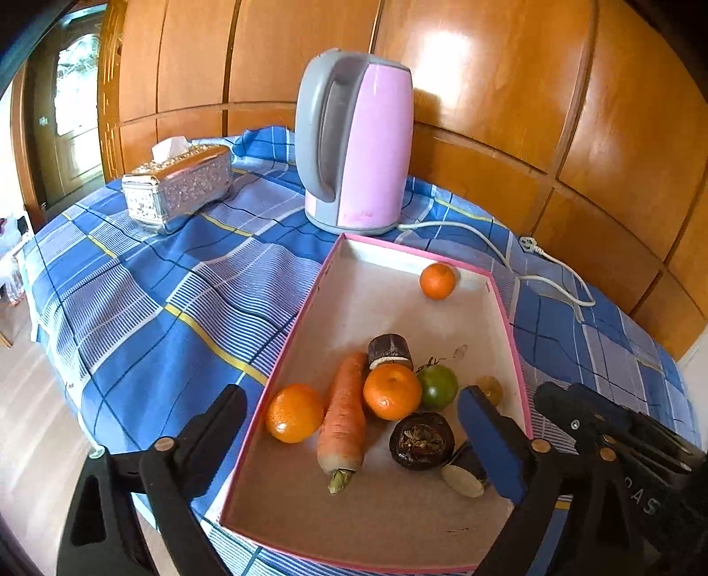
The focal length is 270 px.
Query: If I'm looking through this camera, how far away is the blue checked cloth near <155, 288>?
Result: ~242 millimeters
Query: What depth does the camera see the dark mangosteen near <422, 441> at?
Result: ~150 millimeters
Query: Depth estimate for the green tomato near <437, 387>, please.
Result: ~177 millimeters
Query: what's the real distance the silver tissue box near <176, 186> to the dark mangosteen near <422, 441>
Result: ~409 millimeters
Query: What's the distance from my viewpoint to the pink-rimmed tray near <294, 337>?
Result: ~193 millimeters
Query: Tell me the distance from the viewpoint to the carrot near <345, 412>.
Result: ~155 millimeters
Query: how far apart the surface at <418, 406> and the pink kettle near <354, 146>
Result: ~269 millimeters
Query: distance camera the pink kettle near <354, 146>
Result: ~269 millimeters
